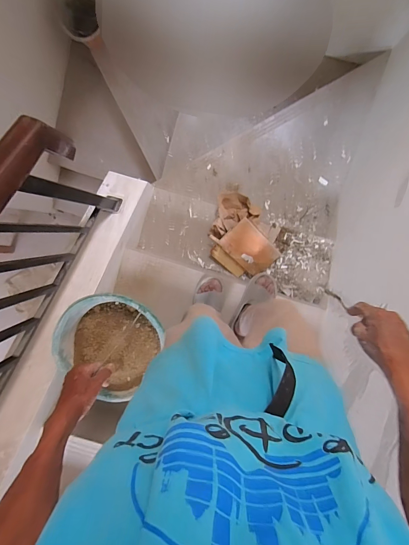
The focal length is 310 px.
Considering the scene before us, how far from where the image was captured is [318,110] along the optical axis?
1.38 meters

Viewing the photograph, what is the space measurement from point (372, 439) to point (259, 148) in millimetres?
1224

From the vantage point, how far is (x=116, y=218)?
116.1cm

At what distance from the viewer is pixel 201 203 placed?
132.8cm

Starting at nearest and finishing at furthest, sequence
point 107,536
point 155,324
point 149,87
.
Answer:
point 107,536
point 155,324
point 149,87

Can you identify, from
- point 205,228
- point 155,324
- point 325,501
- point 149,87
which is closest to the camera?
point 325,501

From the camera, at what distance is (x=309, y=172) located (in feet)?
4.73

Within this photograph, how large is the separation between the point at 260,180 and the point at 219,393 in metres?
1.27

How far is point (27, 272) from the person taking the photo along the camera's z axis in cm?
249.0

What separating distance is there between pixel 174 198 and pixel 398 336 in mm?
1042

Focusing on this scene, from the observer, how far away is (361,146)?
1372mm

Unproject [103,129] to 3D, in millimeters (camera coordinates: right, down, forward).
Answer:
(-617, -874, 1922)

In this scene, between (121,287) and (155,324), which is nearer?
(155,324)

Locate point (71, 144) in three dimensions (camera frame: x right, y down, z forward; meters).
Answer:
(-0.315, -0.304, 0.746)

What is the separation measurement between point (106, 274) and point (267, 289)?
0.58 m

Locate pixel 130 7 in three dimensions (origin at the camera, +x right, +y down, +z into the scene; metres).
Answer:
(-0.385, -1.385, 1.648)

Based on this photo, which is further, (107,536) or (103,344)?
(103,344)

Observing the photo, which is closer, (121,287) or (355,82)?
(121,287)

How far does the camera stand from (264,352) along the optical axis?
493 mm

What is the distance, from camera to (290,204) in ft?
4.83

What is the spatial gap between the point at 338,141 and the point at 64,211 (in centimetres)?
194.2

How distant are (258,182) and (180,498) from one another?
1.43 meters

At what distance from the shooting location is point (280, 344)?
1.510ft
